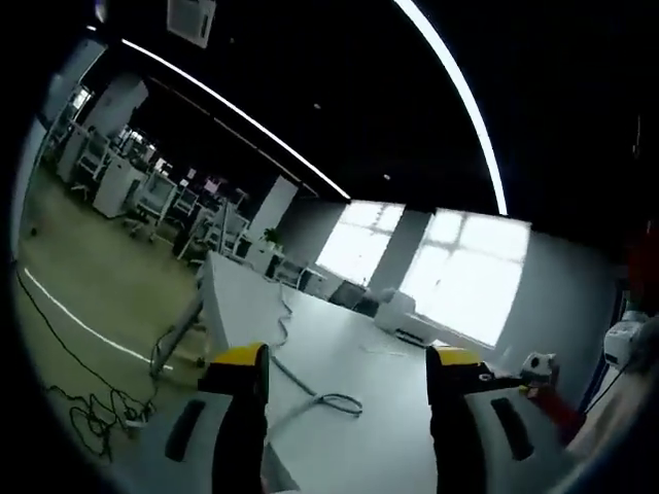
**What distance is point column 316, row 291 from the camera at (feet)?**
roughly 12.8 ft

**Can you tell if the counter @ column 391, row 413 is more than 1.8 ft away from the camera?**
nope

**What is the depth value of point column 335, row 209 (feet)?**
roughly 18.3 ft

